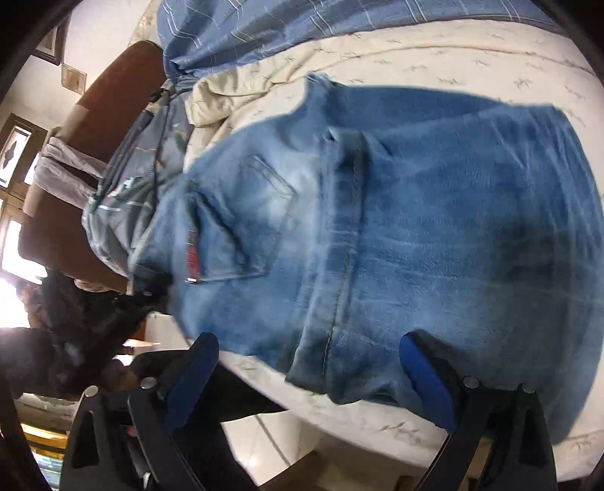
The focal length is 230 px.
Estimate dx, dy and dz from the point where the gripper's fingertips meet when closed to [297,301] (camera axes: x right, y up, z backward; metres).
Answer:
(-0.006, 0.013, -0.018)

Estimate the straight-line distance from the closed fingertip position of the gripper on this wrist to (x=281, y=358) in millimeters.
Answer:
27

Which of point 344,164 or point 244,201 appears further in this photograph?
point 244,201

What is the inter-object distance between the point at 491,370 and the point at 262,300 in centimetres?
14.9

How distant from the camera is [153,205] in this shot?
35.2cm

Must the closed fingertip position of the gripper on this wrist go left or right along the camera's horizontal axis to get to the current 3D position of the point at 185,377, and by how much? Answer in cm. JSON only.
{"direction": "left", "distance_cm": 4.6}

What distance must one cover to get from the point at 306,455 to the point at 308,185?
0.690 meters

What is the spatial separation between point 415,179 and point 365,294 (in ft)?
0.216

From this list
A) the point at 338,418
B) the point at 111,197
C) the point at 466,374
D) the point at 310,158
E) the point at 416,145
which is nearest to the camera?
the point at 466,374

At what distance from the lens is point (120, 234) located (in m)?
0.335

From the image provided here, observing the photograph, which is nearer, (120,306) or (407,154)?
(407,154)

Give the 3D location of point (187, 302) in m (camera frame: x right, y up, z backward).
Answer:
(-0.101, -0.032, -0.179)

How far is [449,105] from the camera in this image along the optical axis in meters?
0.099

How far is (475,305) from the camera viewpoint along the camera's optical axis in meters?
0.085

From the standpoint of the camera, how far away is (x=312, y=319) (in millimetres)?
125

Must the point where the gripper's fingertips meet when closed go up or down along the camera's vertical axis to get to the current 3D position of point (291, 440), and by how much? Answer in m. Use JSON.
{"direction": "down", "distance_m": 0.488}

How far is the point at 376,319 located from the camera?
0.368ft

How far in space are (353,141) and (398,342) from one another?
0.110m

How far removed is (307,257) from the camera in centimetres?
15.2

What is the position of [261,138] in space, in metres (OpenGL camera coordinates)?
(-0.037, 0.107, -0.175)

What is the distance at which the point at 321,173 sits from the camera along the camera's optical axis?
5.81 inches

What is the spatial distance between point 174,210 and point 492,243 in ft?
0.915

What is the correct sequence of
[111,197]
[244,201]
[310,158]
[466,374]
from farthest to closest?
1. [111,197]
2. [244,201]
3. [310,158]
4. [466,374]

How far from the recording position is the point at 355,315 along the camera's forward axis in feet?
0.385

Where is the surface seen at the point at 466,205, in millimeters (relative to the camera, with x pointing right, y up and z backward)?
(77, 29, -89)

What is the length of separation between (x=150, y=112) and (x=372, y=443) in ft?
2.585

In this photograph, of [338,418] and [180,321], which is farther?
[180,321]
